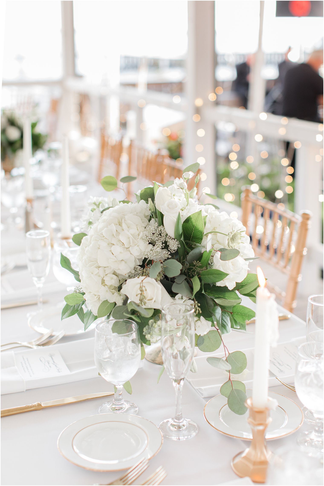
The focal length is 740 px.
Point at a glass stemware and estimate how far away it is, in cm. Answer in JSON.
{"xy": [178, 363], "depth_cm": 110.4}
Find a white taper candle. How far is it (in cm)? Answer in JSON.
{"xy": [65, 193], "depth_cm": 166.9}
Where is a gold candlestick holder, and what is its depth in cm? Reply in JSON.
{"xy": [256, 447], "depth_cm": 103.0}
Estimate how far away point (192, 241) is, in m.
1.191
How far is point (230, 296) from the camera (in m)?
1.188
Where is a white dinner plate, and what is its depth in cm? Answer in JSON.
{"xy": [109, 441], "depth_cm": 110.6}
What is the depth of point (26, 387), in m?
1.272
